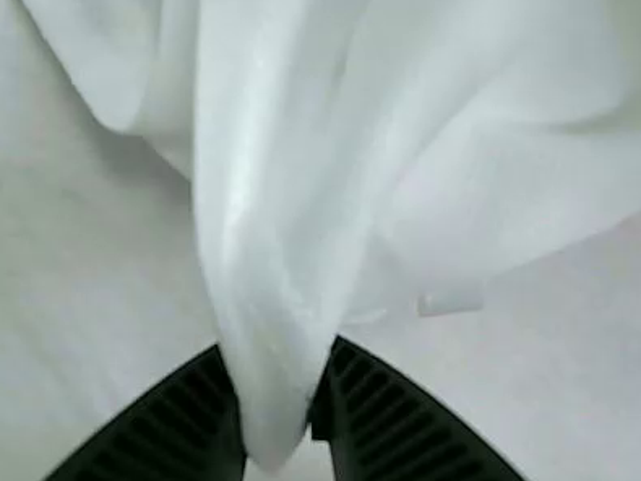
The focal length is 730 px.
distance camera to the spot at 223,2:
14 centimetres.
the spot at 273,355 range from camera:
13 centimetres.
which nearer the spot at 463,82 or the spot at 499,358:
The spot at 463,82.
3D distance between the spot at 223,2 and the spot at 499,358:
11 centimetres.
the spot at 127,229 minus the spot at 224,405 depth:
6 centimetres.
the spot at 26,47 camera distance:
16 centimetres.
